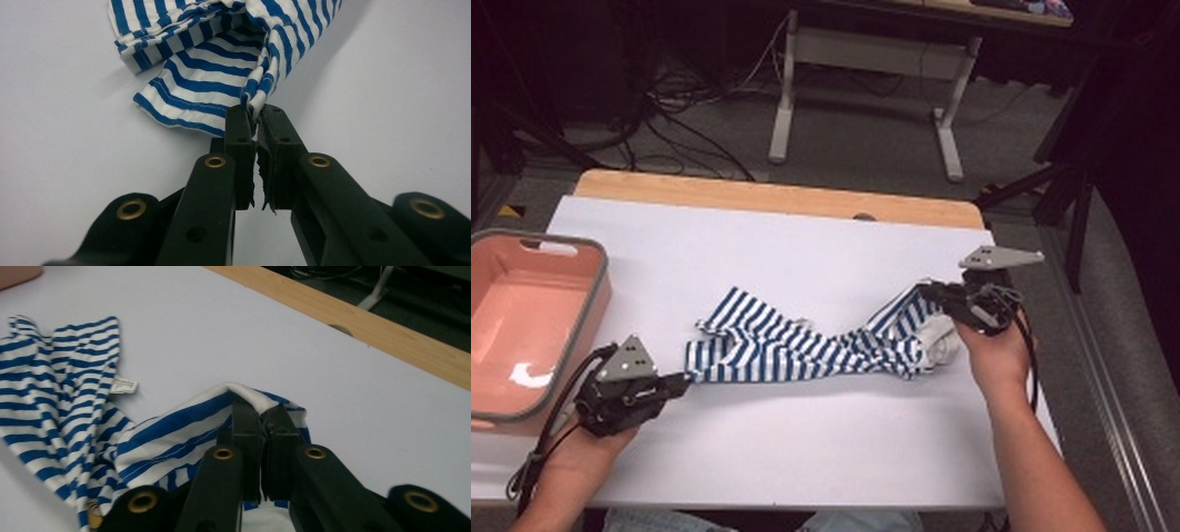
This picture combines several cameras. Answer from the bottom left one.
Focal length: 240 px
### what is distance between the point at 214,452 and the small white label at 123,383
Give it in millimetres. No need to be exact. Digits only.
226

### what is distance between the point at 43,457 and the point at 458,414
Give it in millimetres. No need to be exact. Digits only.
393

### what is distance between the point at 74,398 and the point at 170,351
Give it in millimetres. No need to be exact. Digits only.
114

